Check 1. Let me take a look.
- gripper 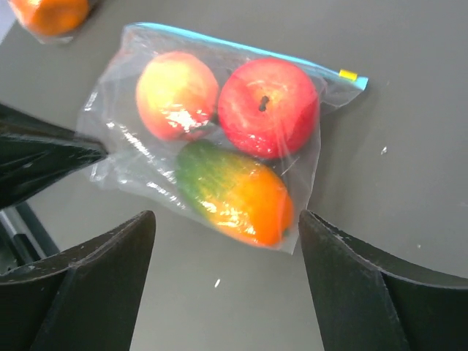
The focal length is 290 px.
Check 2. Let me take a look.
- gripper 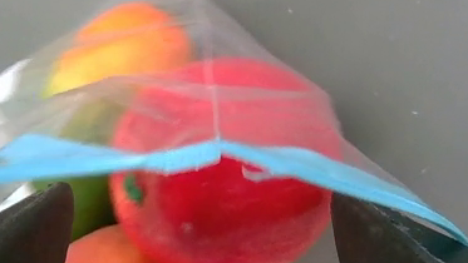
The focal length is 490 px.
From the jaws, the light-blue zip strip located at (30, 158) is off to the left as seen in the photo.
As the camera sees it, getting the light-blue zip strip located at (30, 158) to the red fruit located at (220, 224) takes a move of 3.8 cm right, 2.3 cm down and 5.0 cm forward.
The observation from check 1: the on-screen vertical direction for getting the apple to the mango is down
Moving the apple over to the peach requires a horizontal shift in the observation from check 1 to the left.
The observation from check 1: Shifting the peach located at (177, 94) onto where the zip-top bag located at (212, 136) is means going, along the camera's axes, 2.7 cm right, 3.1 cm down and 0.7 cm forward.
